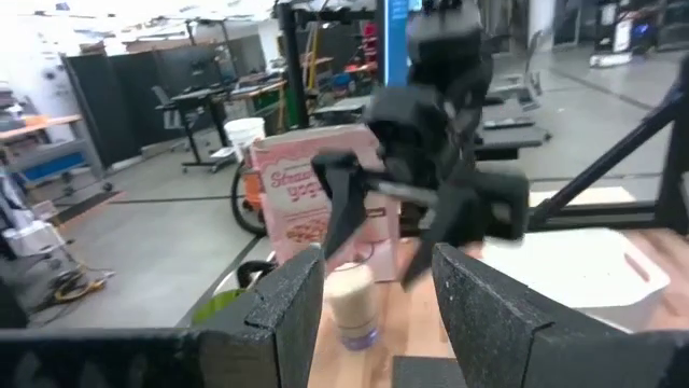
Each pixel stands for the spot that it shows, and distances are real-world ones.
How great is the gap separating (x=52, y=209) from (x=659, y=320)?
481.8 centimetres

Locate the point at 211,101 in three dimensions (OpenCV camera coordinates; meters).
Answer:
(-1.745, -1.225, 4.448)

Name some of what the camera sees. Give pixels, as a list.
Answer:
- milk glass (350, 308)

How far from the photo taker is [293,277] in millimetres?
80

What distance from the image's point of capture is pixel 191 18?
504.3 cm

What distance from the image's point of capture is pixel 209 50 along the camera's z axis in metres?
4.364

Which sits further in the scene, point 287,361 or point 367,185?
point 367,185

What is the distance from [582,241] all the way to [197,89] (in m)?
4.857

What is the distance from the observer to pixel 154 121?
18.032 feet

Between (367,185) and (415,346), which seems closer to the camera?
(367,185)

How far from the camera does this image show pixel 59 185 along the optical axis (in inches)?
173.68

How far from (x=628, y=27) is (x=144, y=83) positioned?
706.2cm

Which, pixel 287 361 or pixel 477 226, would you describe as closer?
pixel 287 361

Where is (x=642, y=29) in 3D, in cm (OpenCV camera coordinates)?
(408.7, -232.8, 478.7)

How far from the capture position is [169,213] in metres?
3.456

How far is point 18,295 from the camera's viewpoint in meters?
2.400

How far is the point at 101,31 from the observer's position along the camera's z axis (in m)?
5.137

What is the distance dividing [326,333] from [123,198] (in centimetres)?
449.3
